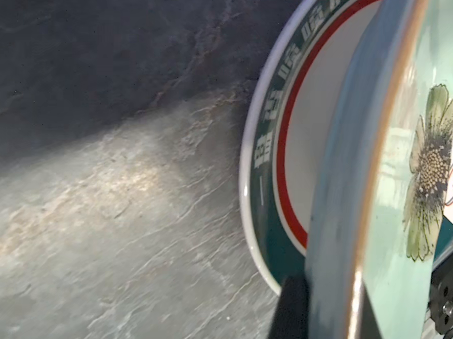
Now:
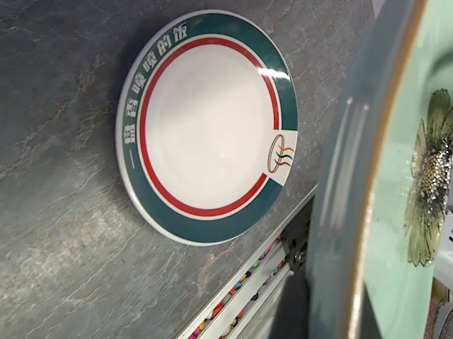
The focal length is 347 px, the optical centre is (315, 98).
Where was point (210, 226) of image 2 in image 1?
hidden
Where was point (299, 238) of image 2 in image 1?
[452, 285]
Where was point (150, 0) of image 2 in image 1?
out of view
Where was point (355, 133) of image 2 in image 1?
moved
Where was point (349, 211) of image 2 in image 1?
moved
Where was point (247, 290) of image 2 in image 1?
out of view
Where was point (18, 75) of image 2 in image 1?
[93, 27]
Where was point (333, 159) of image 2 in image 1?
moved
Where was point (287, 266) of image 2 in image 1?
[429, 315]
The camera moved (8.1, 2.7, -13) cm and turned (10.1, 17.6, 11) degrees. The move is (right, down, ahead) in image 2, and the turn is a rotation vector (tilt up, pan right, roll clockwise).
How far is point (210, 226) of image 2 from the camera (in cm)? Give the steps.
Same point in image 1: hidden, so can't triangulate
Depth by eye ≈ 31.1 cm
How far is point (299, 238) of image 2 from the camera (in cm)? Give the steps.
Same point in image 1: (452, 285)
Lens distortion: small, but non-square pixels can throw off triangulation
Depth by eye ≈ 42.8 cm
